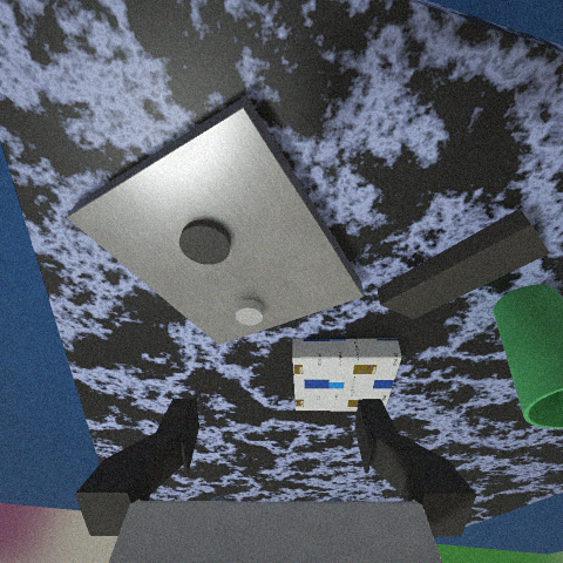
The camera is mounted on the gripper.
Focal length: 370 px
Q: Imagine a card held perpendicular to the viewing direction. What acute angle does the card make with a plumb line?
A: approx. 44 deg
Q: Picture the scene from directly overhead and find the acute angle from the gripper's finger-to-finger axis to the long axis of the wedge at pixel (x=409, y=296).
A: approx. 46 deg
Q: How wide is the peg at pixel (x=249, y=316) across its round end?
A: approx. 0.02 meters
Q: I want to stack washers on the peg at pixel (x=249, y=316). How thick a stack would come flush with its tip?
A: approx. 0.01 meters
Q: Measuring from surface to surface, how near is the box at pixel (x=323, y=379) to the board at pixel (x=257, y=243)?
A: approx. 0.04 meters
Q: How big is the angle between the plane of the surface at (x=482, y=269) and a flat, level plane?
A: approx. 18 deg
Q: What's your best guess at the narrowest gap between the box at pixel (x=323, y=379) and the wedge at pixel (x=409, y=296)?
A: approx. 0.03 meters
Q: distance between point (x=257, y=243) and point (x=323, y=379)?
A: approx. 0.18 meters
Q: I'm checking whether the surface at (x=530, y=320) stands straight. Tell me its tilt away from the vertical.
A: approx. 7 deg
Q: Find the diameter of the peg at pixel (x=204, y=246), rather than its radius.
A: approx. 0.03 meters
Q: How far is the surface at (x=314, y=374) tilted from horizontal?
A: approx. 0 deg
